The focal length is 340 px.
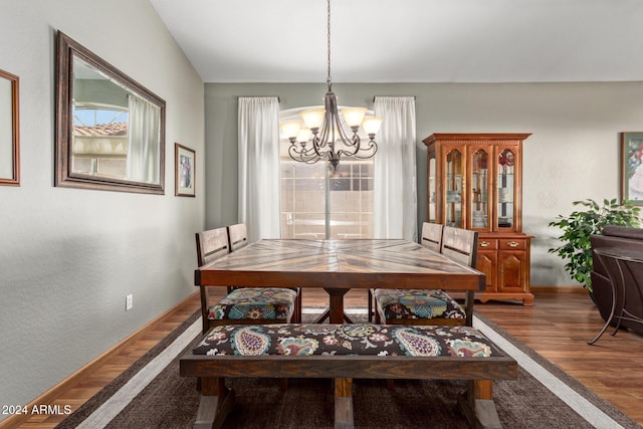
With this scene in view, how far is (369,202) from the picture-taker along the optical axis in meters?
4.41

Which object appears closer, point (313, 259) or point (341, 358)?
point (341, 358)

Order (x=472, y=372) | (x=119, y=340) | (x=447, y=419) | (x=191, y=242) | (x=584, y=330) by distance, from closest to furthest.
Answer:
(x=472, y=372)
(x=447, y=419)
(x=119, y=340)
(x=584, y=330)
(x=191, y=242)

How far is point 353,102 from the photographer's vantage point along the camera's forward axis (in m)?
4.16

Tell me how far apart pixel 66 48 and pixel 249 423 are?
2171 mm

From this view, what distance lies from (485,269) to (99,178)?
351cm

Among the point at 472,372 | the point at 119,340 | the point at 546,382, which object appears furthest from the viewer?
the point at 119,340

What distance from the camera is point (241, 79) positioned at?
412cm

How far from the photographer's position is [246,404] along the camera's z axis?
1.78m

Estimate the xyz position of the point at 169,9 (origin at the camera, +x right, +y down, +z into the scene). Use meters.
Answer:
(-1.25, -1.68, 2.79)

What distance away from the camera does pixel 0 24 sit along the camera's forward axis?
1.47 metres

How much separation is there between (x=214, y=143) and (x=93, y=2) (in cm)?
217

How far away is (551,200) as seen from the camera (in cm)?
412

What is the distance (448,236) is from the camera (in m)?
2.35

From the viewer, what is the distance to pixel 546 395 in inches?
72.7

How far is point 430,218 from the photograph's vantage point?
4.01 metres

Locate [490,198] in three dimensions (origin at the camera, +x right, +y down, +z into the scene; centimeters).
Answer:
(182, -17, 366)

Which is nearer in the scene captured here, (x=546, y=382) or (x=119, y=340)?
(x=546, y=382)

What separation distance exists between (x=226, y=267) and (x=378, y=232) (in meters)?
2.74

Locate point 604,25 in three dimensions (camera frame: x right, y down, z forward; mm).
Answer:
(2471, -1650, 2980)

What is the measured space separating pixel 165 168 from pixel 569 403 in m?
3.31

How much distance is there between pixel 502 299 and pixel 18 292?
392cm

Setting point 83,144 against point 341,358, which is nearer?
point 341,358
